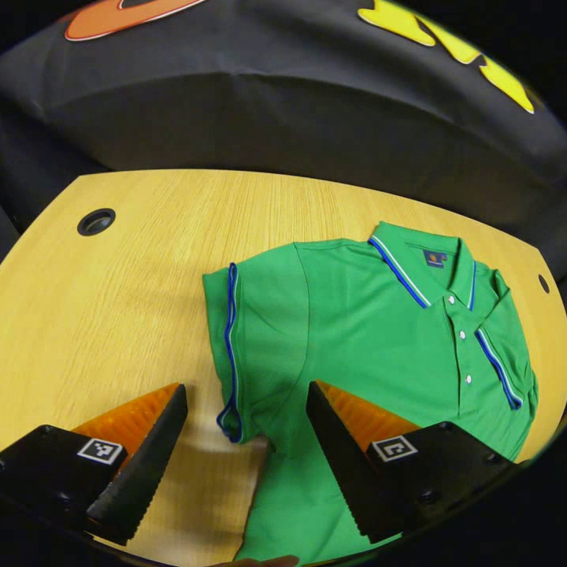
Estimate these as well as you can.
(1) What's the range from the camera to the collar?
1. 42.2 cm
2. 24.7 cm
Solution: 2
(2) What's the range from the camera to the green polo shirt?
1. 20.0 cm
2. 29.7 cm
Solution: 1
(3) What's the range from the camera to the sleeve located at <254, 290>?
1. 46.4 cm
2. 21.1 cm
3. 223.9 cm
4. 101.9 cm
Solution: 2
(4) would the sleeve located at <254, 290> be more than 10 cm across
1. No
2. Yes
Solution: 1
